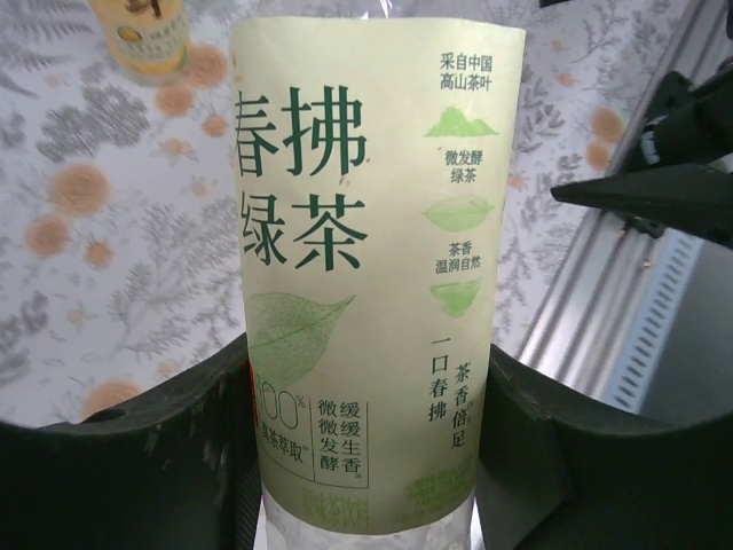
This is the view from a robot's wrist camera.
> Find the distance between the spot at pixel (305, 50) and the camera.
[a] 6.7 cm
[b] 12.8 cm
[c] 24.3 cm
[a] 6.7 cm
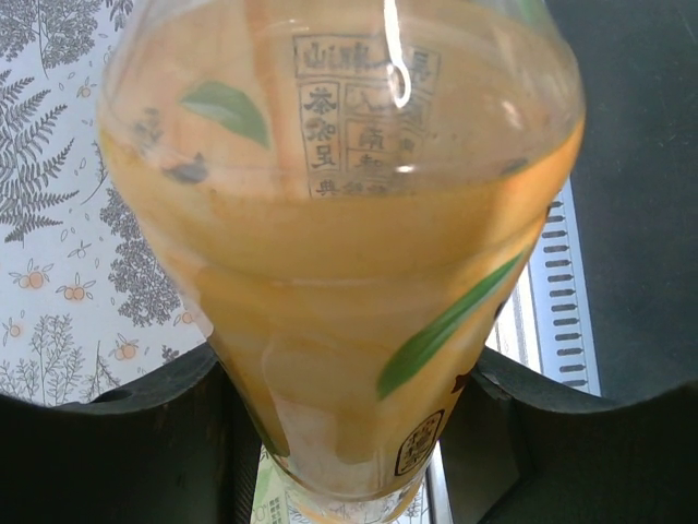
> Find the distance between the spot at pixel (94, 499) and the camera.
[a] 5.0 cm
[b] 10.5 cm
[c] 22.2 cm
[a] 5.0 cm
